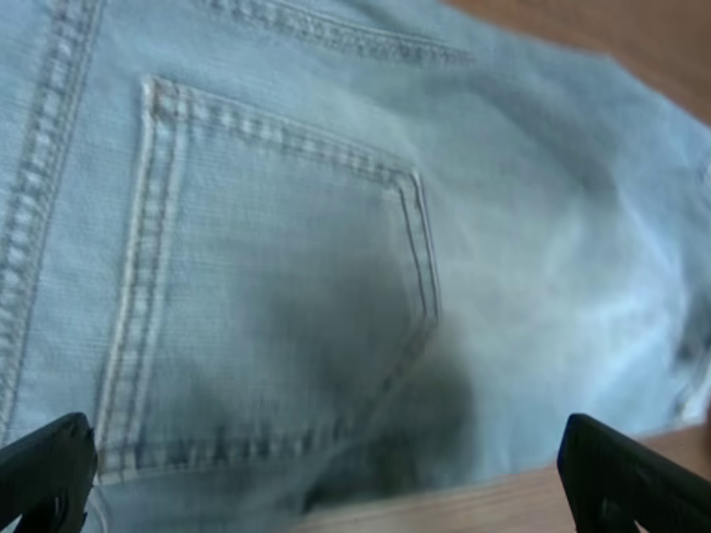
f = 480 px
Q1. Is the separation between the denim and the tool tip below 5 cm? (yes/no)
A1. No.

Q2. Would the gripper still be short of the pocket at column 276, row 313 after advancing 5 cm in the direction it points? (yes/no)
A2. Yes.

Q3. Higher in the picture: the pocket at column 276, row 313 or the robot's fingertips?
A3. The pocket at column 276, row 313.

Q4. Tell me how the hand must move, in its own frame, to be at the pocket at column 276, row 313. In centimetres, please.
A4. Left 2.1 cm, then down 2.6 cm, then forward 8.9 cm.

